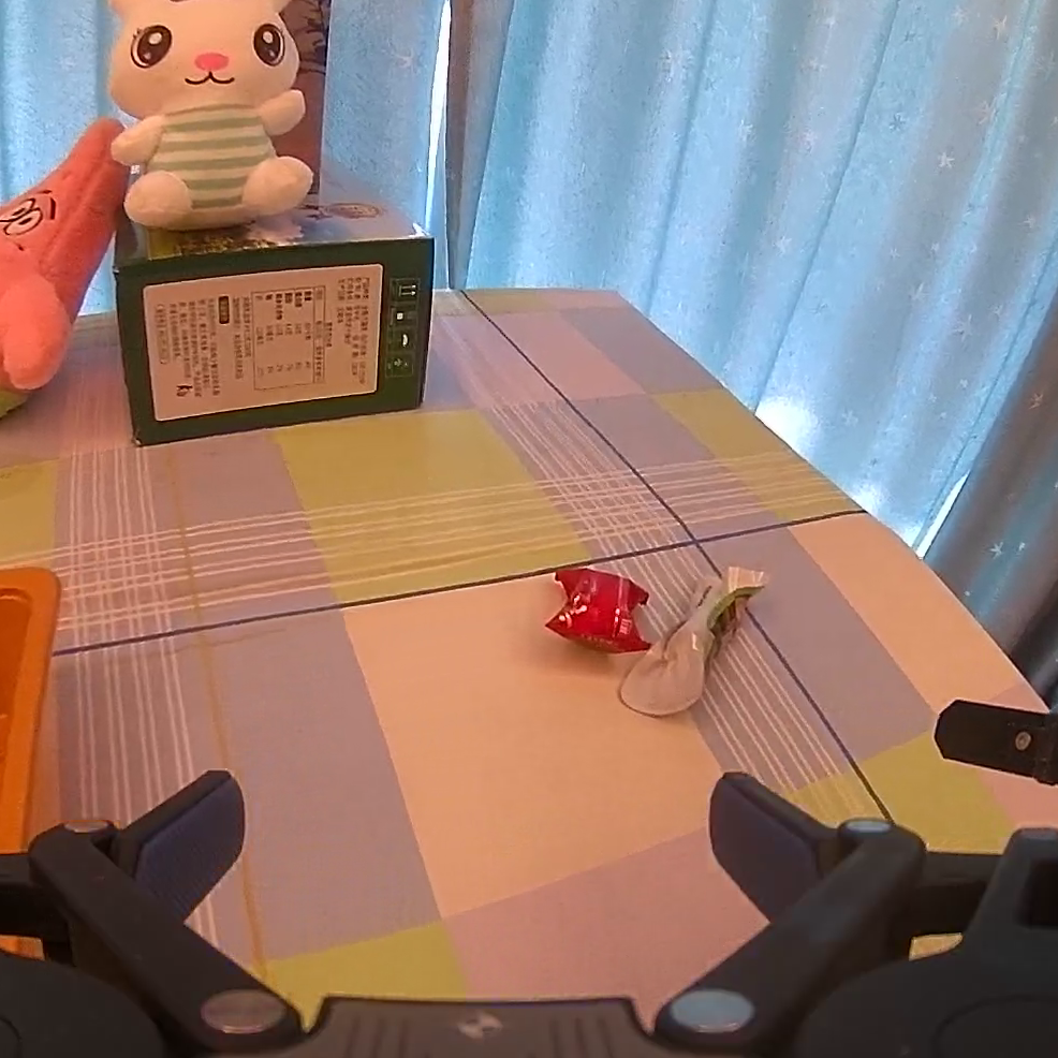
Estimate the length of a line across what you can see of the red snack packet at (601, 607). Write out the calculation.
True span ≈ 4.1 cm
Endpoints: (594, 649), (608, 571)
Span in the image = √((608 - 594)² + (649 - 571)²) = 79 px
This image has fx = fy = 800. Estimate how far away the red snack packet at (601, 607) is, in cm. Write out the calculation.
Depth = focal length × true span / span in the image = 800 × 4.1 / 79 = 41.5 cm
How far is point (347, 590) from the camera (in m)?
0.418
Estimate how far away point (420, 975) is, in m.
0.272
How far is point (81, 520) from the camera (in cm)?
42.9
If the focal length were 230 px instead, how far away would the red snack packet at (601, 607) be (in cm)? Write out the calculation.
Depth = focal length × true span / span in the image = 230 × 4.1 / 79 = 11.9 cm
